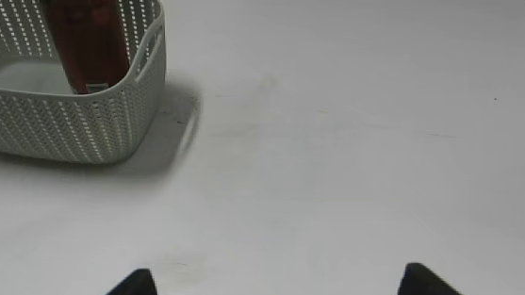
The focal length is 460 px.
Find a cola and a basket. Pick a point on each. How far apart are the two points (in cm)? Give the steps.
Cola: pixel (90, 42), depth ≈ 35.6 cm
Basket: pixel (85, 127), depth ≈ 35.4 cm
Offset across the image ≈ 6.5 cm
Depth offset = 35.6 - 35.4 = 0.2 cm
Total distance = √(offset across the image² + depth offset²) = √(6.5² + 0.2²) = 6.5 cm
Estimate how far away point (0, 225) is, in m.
0.370
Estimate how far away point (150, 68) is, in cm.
35.8
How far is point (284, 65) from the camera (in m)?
0.501
